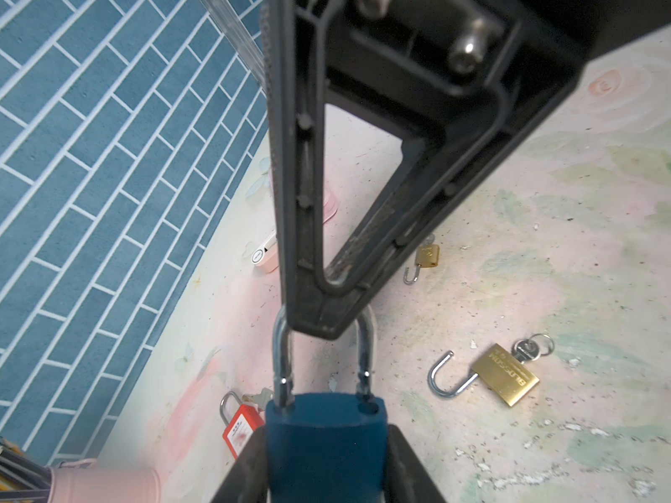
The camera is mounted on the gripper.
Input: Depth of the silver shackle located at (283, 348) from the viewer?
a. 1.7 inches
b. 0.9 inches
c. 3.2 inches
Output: c
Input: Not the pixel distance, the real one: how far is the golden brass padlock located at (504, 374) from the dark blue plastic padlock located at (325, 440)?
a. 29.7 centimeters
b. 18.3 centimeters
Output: b
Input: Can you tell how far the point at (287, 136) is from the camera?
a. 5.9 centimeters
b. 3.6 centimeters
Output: a
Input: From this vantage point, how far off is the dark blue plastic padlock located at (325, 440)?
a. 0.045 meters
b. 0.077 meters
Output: b
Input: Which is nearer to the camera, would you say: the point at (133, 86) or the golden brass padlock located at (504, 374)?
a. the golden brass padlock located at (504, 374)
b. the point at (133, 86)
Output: a
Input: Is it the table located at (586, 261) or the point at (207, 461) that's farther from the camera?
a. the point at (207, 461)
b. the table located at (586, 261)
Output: a
